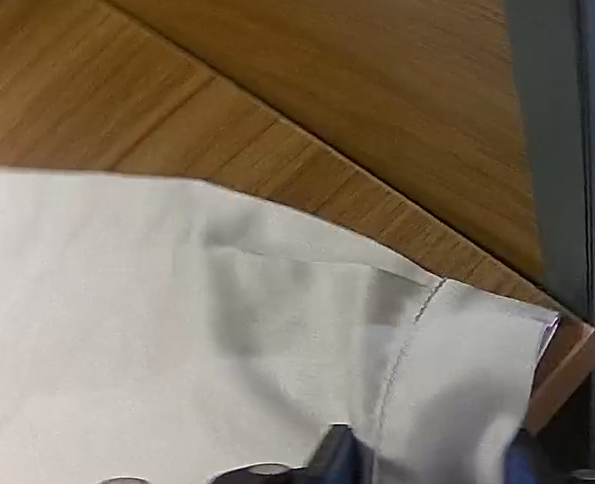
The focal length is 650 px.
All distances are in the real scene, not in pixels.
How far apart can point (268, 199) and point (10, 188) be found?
5.46 inches

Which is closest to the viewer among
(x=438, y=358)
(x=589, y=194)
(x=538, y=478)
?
(x=538, y=478)

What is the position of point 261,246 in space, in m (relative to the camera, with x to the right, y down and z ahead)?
(-0.011, 0.001, 0.207)

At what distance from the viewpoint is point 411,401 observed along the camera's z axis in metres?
0.145

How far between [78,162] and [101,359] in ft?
0.408

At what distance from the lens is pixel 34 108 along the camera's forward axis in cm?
36.3

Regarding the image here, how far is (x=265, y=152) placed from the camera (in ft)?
0.852

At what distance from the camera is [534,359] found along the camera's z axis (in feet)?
0.462

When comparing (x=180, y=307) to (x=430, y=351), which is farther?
(x=180, y=307)

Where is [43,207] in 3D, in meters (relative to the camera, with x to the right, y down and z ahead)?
(-0.112, -0.016, 0.277)

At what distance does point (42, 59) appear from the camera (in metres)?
0.397

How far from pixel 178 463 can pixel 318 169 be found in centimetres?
11.7

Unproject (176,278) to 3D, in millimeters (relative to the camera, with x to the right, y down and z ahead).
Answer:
(-40, 11, 219)

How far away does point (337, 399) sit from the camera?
165 mm

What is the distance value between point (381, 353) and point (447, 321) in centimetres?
1.8

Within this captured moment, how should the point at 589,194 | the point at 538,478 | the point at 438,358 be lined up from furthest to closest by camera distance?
the point at 438,358 > the point at 589,194 > the point at 538,478

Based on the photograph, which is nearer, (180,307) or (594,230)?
(594,230)

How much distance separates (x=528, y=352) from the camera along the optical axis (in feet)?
0.469

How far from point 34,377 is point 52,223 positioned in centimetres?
6.7

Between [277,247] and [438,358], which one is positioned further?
[277,247]

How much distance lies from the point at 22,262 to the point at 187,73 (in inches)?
4.64

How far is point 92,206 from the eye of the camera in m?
0.261

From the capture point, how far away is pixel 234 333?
0.646 ft
